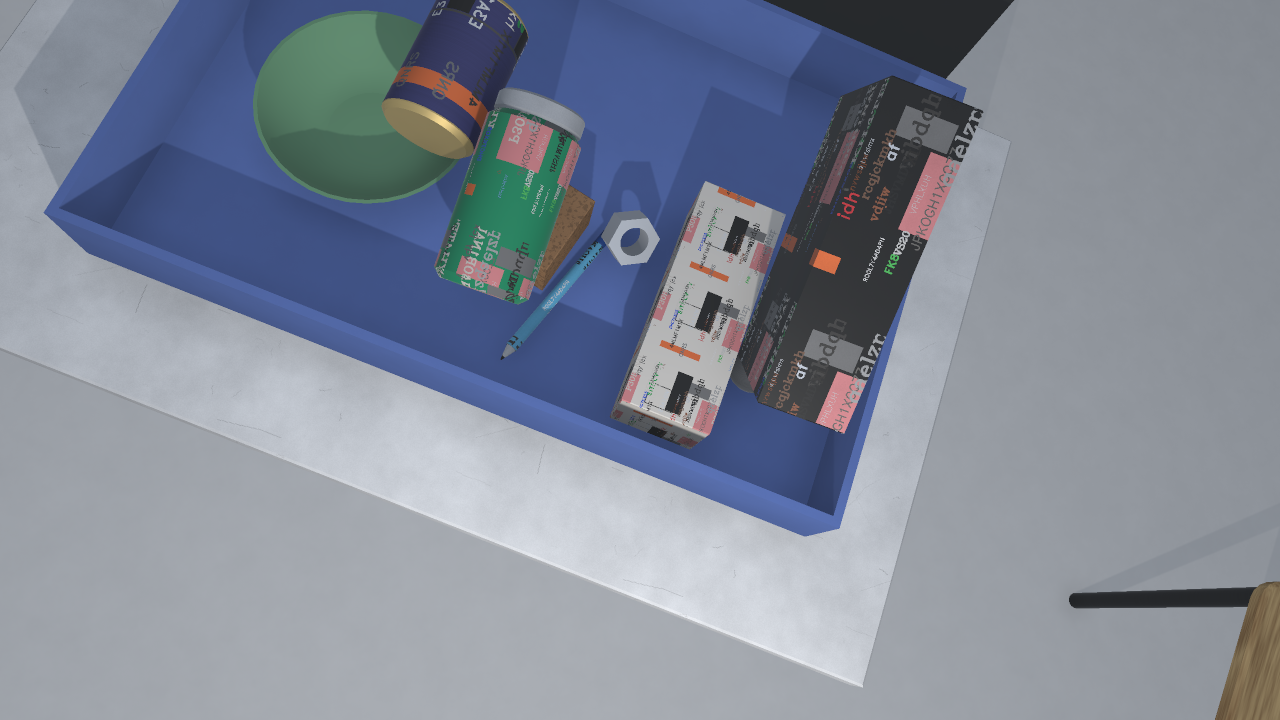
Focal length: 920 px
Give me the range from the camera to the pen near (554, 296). around 0.742 meters
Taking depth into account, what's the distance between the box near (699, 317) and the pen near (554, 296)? around 0.124 meters
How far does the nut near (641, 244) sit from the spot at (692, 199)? around 0.072 meters
